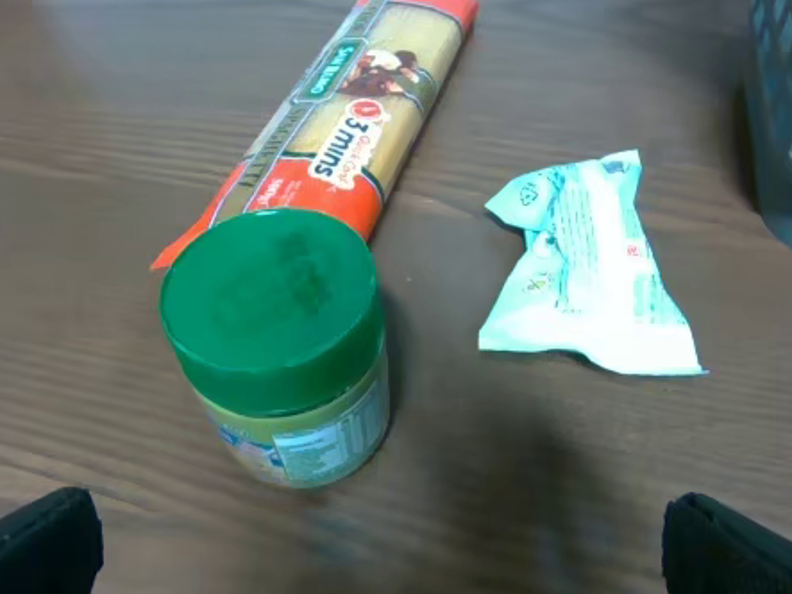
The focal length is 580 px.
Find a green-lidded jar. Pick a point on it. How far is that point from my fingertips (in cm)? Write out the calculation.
Where the fingertips would meet: at (373, 523), depth ≈ 9.5 cm
Green-lidded jar: at (270, 290), depth ≈ 17.1 cm
Forward = object depth − fingertip depth = 17.1 − 9.5 = 7.6 cm
Right of the fingertips ≈ -3.1 cm
Down from the fingertips ≈ -4.2 cm
Straight-line distance = √(forward² + right² + down²) = √(7.6² + (-3.1)² + (-4.2)²) = 9.2 cm
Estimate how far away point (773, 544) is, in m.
0.07
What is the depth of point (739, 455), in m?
0.22
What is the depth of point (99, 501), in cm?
21.9
